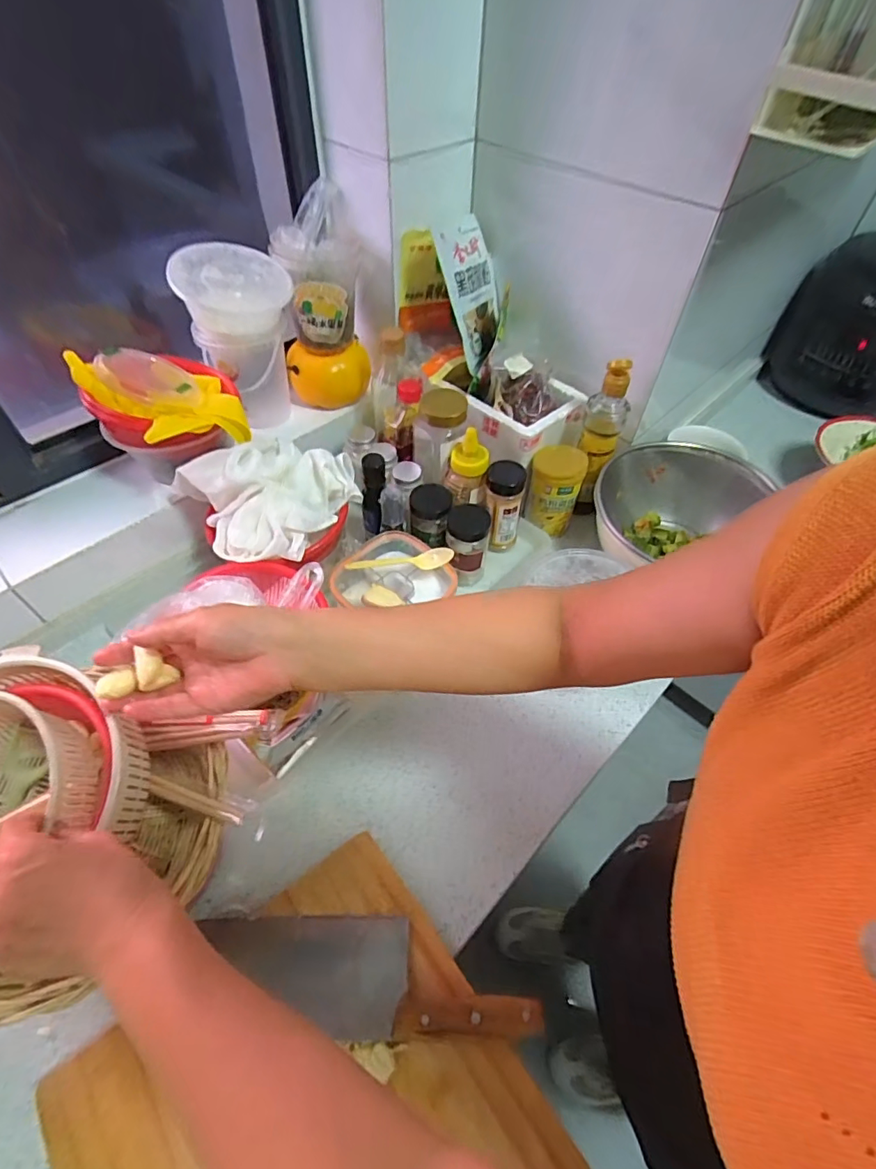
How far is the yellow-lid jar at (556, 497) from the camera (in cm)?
79.5
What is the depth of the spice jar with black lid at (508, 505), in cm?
76.2
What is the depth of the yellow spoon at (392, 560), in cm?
65.9
